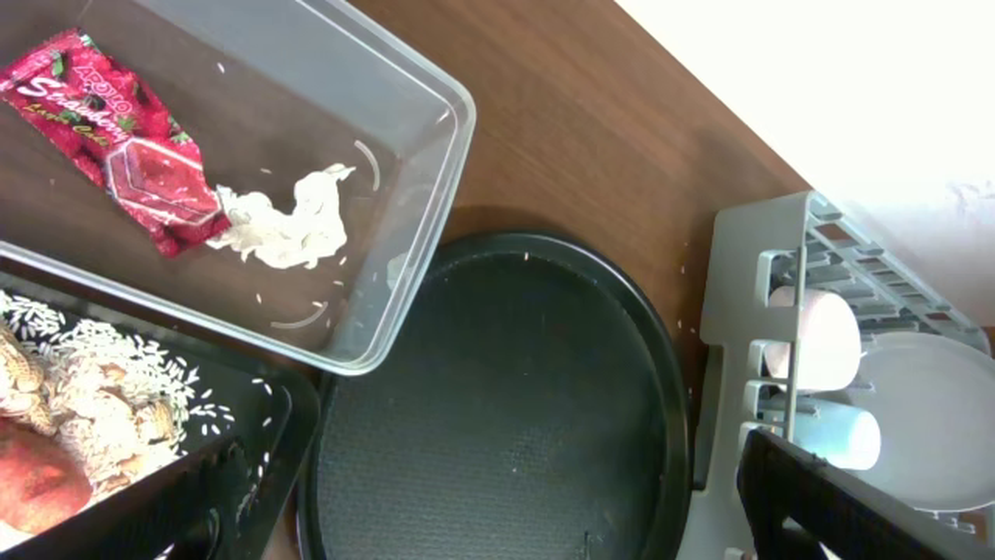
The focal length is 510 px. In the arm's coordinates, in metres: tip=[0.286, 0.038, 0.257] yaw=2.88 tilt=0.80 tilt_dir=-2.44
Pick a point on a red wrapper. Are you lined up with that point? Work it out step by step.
Red wrapper: pixel (84, 100)
Going straight down, the gripper lands at: (283, 395)
Offset right in the image: about -0.118 m
Offset up in the image: about 0.163 m
Image right, in the arm's axes = (cos(yaw), sin(yaw)) = (cos(2.88), sin(2.88)) = (-0.966, 0.259)
Image up, in the arm's axes = (-sin(yaw), cos(yaw)) = (-0.259, -0.966)
Move = offset right * image right + offset up * image up = -0.118 * (-0.966, 0.259) + 0.163 * (-0.259, -0.966) = (0.072, -0.188) m
Target = tip + move = (0.286, 0.038) + (0.072, -0.188) = (0.358, -0.150) m
Distance to move = sqrt(0.072^2 + (-0.188)^2) = 0.201 m
Lined up (within 0.02 m)? 0.201 >= 0.02, so no
